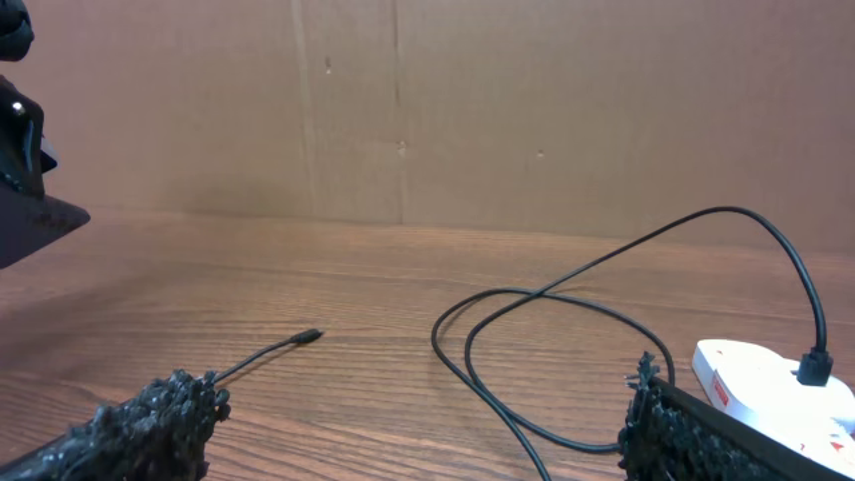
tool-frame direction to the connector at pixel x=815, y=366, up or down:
Down.
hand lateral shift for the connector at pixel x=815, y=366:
24 cm to the right.
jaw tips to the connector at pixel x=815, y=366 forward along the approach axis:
13 cm.
